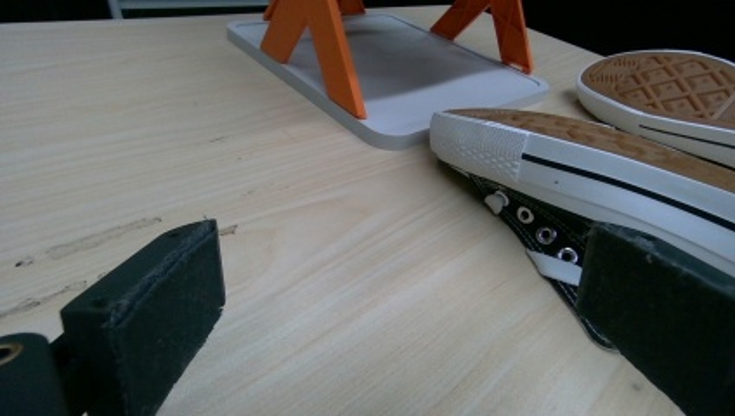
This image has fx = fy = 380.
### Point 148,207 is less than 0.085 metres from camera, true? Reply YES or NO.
NO

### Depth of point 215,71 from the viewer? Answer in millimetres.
about 322 millimetres

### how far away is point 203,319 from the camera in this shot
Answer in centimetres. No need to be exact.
about 8 centimetres

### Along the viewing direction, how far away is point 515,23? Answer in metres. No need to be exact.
about 0.39 metres

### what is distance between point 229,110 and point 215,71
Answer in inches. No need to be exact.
about 3 inches

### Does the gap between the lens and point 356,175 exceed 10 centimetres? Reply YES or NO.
YES

